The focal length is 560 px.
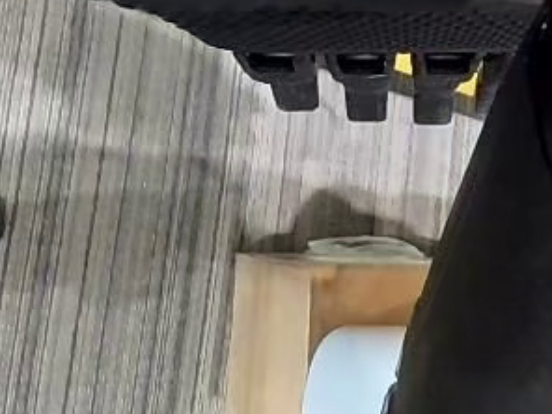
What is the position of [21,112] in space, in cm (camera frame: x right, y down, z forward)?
(-22.9, -9.1, 59.5)

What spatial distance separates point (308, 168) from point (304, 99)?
52.9 centimetres

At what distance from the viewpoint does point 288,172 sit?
666 mm

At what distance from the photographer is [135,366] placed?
0.643m

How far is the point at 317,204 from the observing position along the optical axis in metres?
0.684

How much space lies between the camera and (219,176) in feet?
2.113

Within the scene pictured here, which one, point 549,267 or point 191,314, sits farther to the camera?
point 191,314

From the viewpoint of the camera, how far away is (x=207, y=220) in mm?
646

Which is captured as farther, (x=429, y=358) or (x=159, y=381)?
(x=159, y=381)

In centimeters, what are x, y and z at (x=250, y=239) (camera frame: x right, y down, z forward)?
(-2.5, 3.5, 66.4)

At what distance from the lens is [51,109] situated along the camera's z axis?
0.599 metres

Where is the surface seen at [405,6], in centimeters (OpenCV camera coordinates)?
(1.5, -2.5, 6.6)

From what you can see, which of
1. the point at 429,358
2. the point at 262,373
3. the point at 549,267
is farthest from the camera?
the point at 262,373

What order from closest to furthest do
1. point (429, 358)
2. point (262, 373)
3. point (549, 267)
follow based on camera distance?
point (549, 267) < point (429, 358) < point (262, 373)

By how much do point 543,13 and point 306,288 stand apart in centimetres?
47.2

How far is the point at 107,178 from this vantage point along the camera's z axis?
616 millimetres

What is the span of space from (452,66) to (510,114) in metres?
0.048

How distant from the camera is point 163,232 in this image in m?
0.635

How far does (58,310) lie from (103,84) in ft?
0.726

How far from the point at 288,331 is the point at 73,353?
8.53 inches

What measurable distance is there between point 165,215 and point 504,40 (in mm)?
570

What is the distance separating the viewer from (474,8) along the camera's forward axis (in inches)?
2.79
